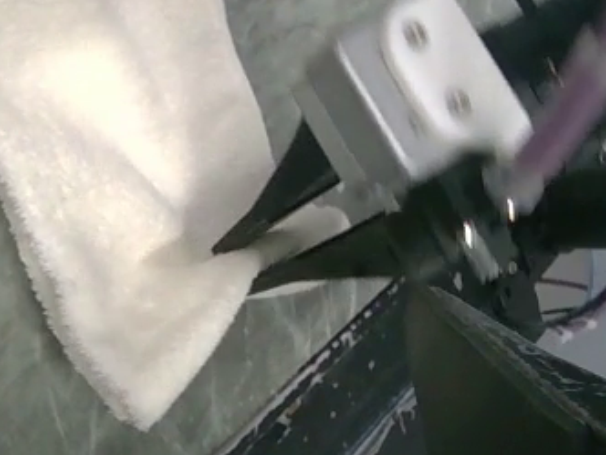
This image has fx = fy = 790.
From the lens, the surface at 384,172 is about 20 centimeters away.
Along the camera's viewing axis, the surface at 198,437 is 38 centimeters out.
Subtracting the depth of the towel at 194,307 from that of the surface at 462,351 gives -20 centimeters.
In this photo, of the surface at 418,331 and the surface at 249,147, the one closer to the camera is the surface at 418,331.
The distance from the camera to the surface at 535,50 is 27 centimeters.
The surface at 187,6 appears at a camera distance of 36 centimeters.
